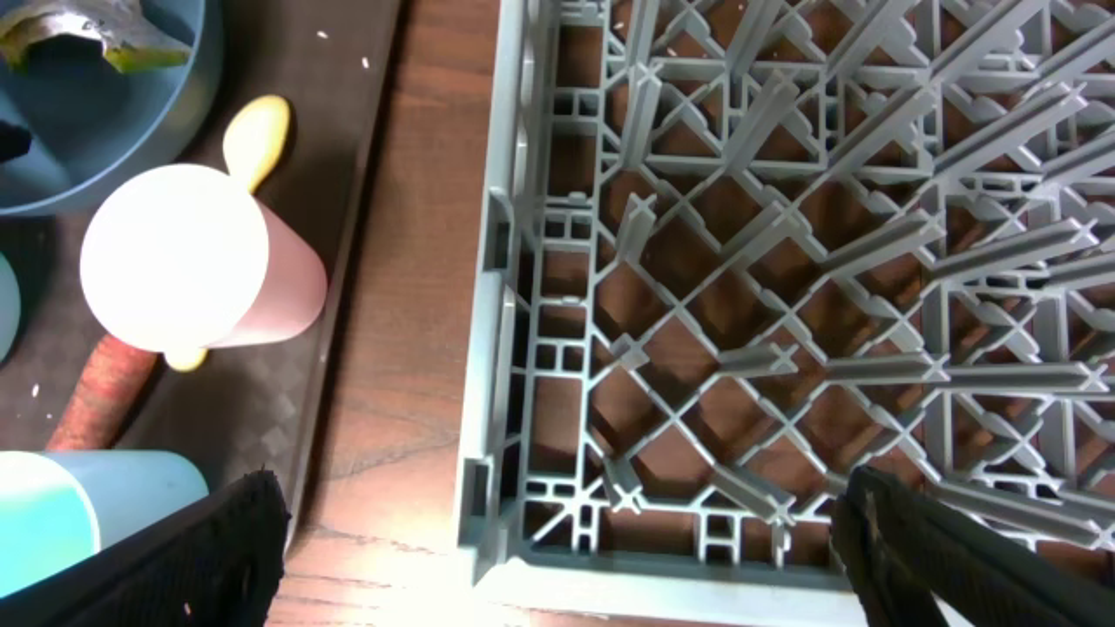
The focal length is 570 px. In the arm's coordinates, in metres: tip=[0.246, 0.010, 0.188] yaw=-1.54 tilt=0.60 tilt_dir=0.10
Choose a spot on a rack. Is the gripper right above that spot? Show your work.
Rack: pixel (502, 314)
Where the gripper would land: (570, 445)
Offset right in the picture ≈ -0.023 m
Offset up in the picture ≈ 0.053 m
Picture right, in the arm's axes = (cos(yaw), sin(yaw)) = (cos(-1.54), sin(-1.54)) = (0.031, -1.000)
Picture up, in the arm's axes = (-sin(yaw), cos(yaw)) = (1.000, 0.031)
Move = offset right · picture right + offset up · picture up = -0.023 · (0.031, -1.000) + 0.053 · (1.000, 0.031) = (0.052, 0.025) m
New position = tip + move = (0.246, 0.010) + (0.052, 0.025) = (0.298, 0.035) m
Distance to move = √(0.052² + 0.025²) = 0.058 m
Lined up (within 0.02 m)? 0.058 ≥ 0.02, so no
